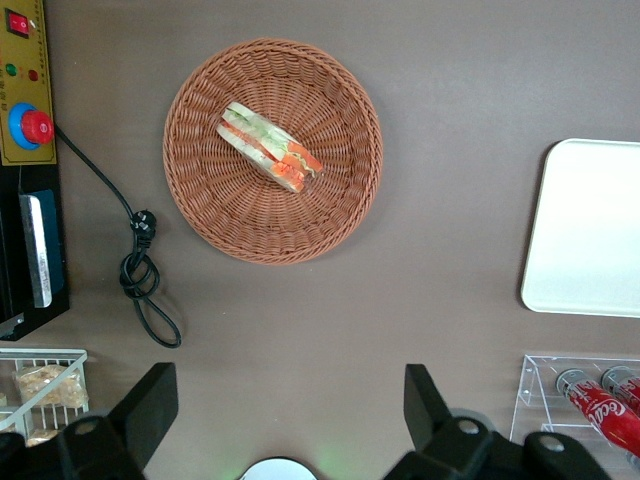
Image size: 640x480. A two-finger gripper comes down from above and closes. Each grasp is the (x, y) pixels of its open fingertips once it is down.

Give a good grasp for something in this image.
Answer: [[120, 251], [157, 253]]

